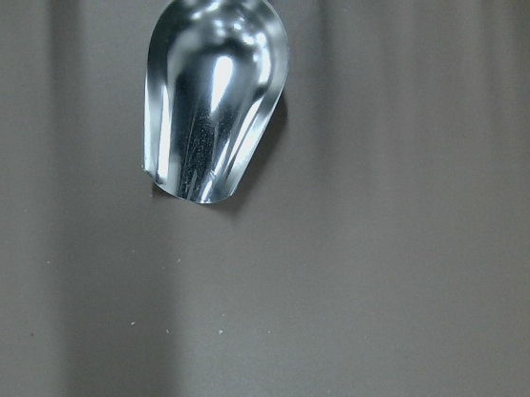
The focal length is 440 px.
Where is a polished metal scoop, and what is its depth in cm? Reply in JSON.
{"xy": [218, 52], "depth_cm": 30.4}
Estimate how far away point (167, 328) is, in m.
0.336
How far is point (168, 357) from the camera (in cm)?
33.6
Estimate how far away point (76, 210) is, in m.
0.338
